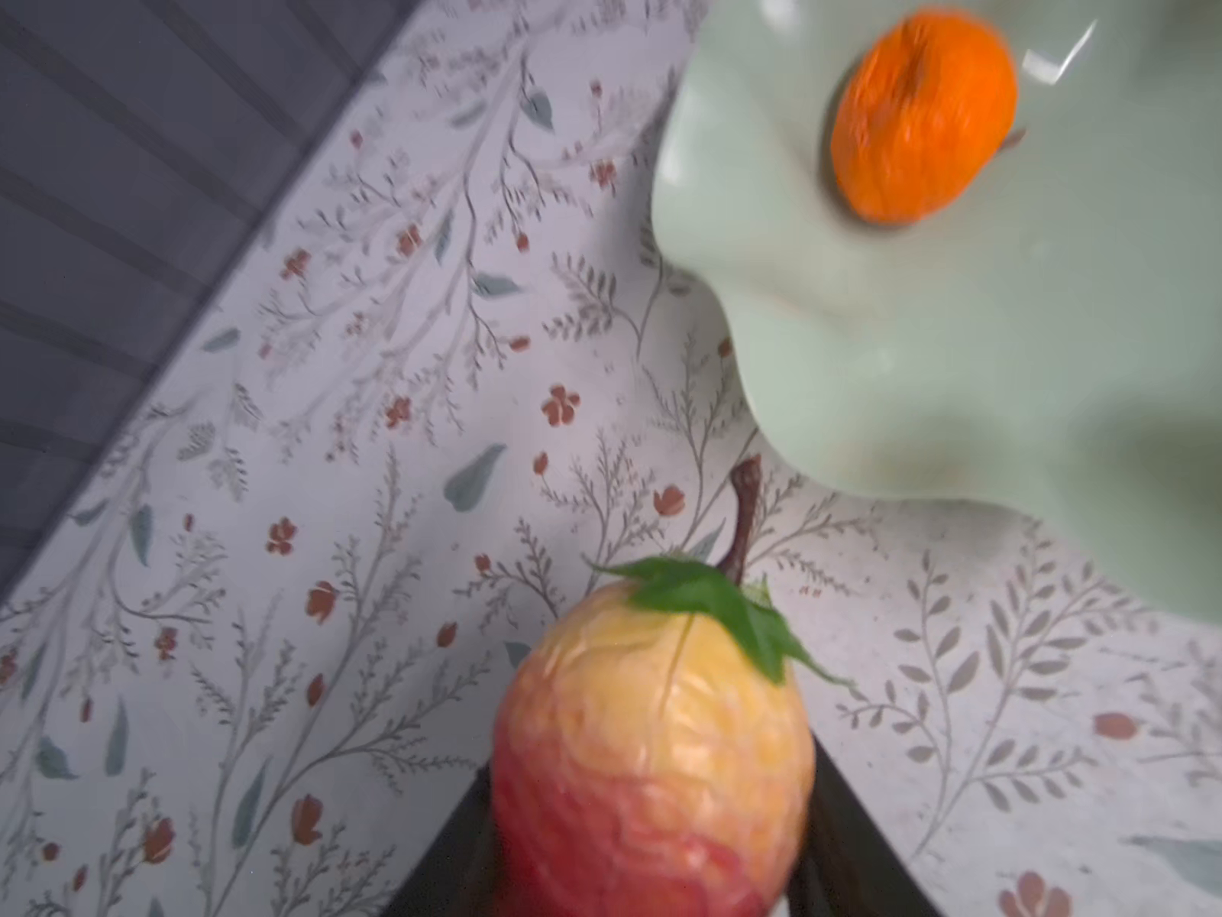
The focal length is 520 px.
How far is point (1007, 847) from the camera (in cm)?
13.2
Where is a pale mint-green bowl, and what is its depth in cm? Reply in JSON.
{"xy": [1103, 351], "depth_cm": 15.5}
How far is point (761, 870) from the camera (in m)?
0.061
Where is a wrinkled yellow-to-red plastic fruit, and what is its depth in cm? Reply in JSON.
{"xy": [654, 750], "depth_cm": 6.2}
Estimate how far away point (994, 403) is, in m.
0.158
